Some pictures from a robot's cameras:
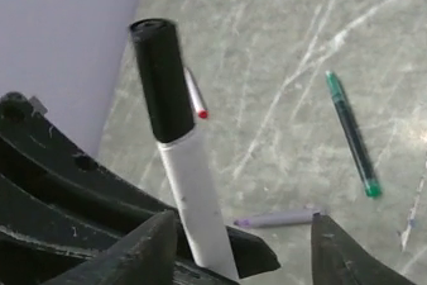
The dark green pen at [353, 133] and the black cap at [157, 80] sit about 11.4 inches from each other.
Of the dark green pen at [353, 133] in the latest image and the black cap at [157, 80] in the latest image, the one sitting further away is the dark green pen.
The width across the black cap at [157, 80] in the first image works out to 0.4 inches.
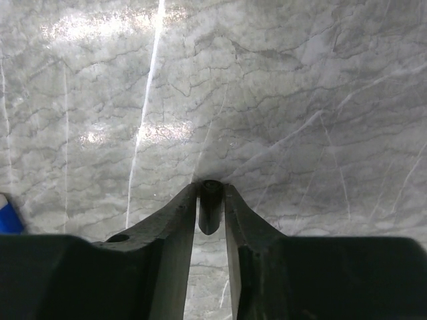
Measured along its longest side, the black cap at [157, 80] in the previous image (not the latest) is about 1.2 inches.
